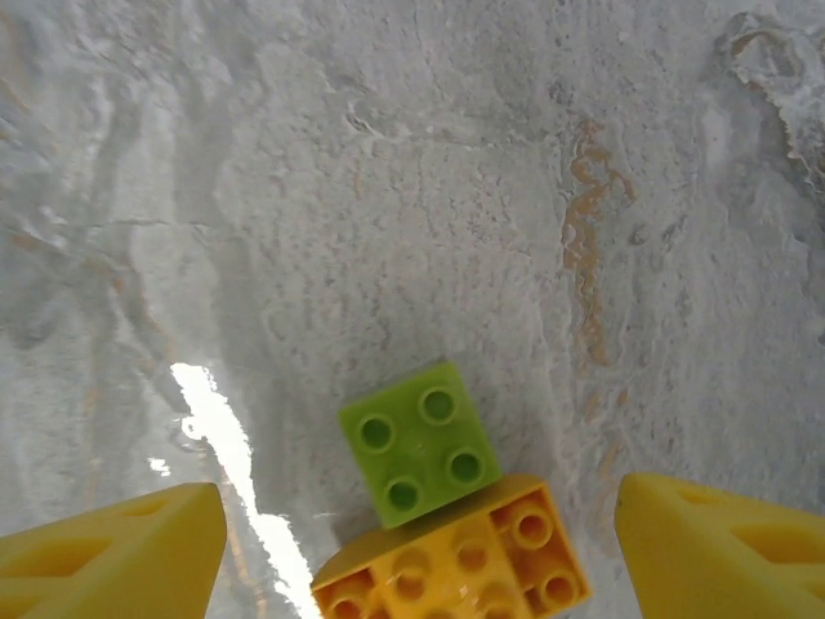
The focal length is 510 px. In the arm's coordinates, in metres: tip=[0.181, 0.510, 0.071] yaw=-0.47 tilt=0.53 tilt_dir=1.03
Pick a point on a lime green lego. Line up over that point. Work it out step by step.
Lime green lego: pixel (417, 437)
Going straight down, the gripper lands at: (414, 466)
Error right in the image ≈ 0.001 m
Error up in the image ≈ 0.007 m
Image right, in the arm's axes = (cos(yaw), sin(yaw)) = (cos(-0.47), sin(-0.47)) = (0.892, -0.453)
Image up, in the arm's axes = (-sin(yaw), cos(yaw)) = (0.453, 0.892)
Move = error right × image right + error up × image up = 0.001 × (0.892, -0.453) + 0.007 × (0.453, 0.892) = (0.004, 0.006) m
Target = tip + move = (0.181, 0.510) + (0.004, 0.006) = (0.185, 0.516) m
Distance to move = √(0.004² + 0.006²) = 0.007 m
Lined up already (within 0.02 m)? 0.007 < 0.02, so yes
